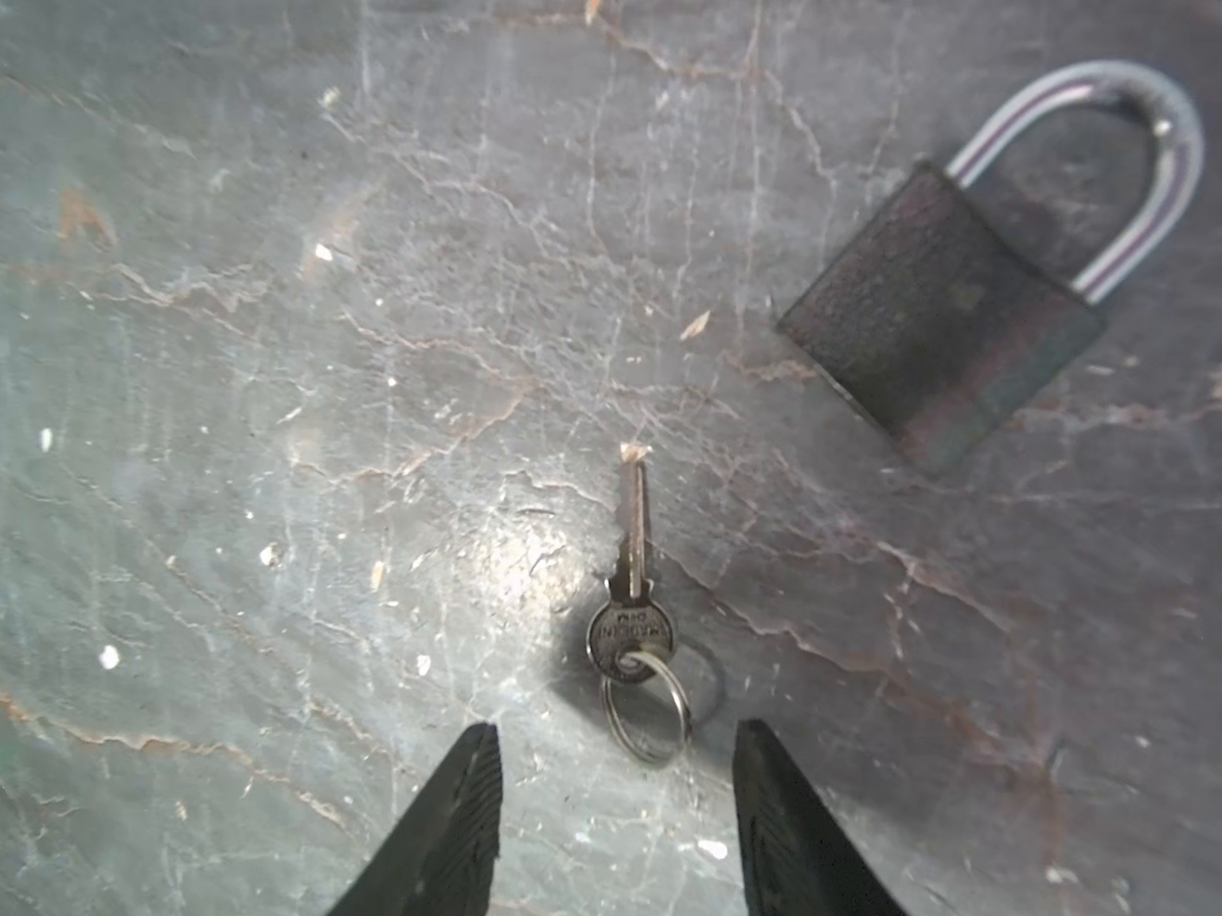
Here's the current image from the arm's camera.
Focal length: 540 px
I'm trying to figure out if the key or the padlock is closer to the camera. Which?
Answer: It's the padlock.
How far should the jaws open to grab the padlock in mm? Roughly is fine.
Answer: My estimate is 29 mm.
